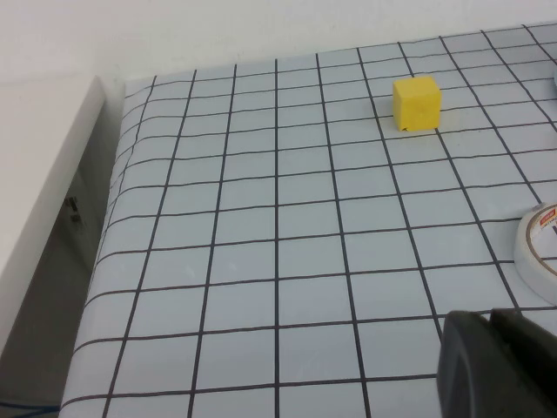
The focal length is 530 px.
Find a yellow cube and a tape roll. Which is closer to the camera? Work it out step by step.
Yellow cube: pixel (415, 103), depth ~ 47.0 cm
Tape roll: pixel (541, 251), depth ~ 35.4 cm
Depths: 35.4 < 47.0
Closer: tape roll
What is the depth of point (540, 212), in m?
0.365
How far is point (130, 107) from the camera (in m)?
0.598
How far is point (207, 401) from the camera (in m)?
0.299
